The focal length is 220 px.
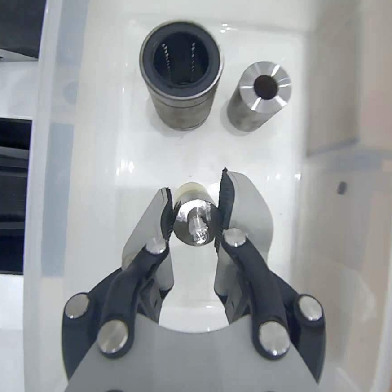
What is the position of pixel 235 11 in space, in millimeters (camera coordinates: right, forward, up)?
(34, 178, 163)

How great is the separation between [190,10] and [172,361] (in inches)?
9.52

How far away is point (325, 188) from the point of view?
167 mm

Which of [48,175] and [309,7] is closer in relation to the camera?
[48,175]

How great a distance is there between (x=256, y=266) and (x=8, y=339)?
39.78 inches

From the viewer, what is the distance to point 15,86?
414 mm

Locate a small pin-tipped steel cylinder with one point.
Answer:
(192, 226)

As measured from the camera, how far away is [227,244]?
0.087m

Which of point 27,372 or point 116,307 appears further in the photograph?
point 27,372

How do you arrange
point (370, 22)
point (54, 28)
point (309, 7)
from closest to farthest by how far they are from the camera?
point (54, 28), point (370, 22), point (309, 7)

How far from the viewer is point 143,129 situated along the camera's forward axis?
7.69 inches

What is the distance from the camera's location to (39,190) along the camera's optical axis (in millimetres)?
103

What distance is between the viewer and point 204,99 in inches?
5.32

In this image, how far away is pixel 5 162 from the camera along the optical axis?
0.472 meters

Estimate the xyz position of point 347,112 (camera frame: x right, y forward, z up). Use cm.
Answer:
(10.8, 14.4, 6.0)

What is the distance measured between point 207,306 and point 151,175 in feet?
0.443

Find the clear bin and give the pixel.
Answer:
(57,149)

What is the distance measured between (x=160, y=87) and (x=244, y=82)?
2.35 inches

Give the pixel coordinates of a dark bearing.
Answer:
(181, 81)

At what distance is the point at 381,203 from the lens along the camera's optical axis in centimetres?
11.4
